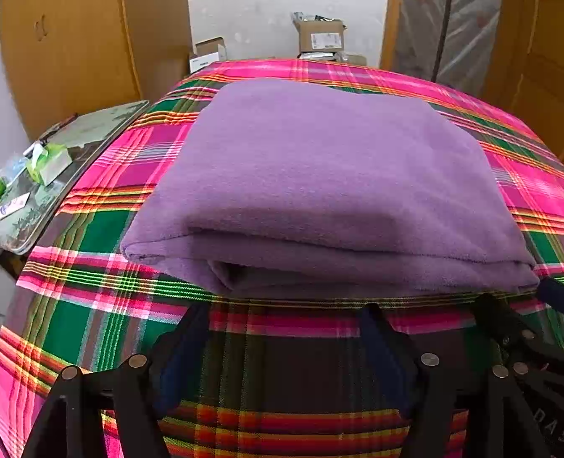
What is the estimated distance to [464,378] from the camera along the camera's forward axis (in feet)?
0.192

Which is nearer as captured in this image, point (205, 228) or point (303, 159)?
point (205, 228)

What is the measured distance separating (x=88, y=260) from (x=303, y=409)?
0.529 ft

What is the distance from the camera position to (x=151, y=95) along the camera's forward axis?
2.625ft

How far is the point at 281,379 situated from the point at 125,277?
0.107 m

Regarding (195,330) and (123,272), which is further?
(123,272)

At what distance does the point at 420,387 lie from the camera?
0.059m

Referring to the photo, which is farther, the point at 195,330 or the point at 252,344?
the point at 252,344

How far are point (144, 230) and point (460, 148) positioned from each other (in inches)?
8.05

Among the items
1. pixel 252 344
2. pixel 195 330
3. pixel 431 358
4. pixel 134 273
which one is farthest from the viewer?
pixel 134 273

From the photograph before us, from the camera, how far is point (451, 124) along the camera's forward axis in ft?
0.587

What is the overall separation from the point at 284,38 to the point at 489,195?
1262 mm

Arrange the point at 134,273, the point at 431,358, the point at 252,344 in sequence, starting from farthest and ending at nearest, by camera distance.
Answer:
the point at 134,273, the point at 252,344, the point at 431,358

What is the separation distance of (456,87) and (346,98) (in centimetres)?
174.5

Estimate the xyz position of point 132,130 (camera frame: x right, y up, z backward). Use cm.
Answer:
(-17.5, 11.7, -25.2)

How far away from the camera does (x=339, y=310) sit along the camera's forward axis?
0.123 m

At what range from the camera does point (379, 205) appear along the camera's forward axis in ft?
0.330

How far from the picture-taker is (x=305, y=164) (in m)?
0.112

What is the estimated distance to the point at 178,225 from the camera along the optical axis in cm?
9.4

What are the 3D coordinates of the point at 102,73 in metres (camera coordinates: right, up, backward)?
(-0.632, 0.555, -0.628)

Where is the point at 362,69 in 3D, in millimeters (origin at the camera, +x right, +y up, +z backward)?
(159, 321, -430)

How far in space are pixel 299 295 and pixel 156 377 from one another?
81 mm

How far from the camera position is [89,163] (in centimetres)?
47.1
